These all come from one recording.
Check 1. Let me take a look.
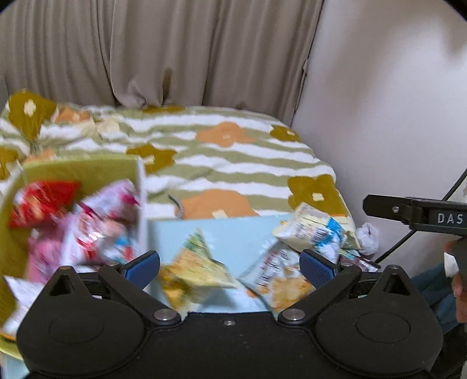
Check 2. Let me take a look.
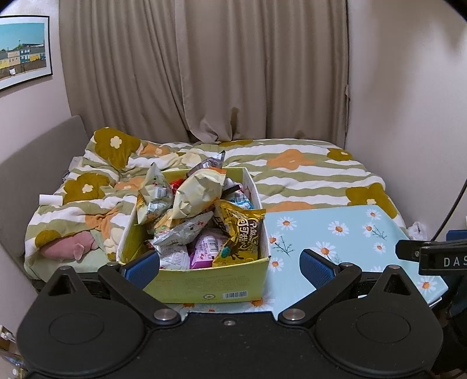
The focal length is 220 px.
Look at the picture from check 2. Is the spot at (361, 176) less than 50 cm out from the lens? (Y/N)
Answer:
N
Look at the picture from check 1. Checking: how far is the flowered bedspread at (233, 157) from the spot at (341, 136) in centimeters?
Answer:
Best guess: 62.8 cm.
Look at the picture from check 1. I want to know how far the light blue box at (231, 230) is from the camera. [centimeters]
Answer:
I'd say 41.9 cm.
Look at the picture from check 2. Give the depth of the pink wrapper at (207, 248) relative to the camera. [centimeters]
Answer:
It's about 36.8 cm away.
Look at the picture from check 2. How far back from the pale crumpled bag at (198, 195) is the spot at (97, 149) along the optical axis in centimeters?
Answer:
The spot at (97, 149) sits 77.1 cm further back.
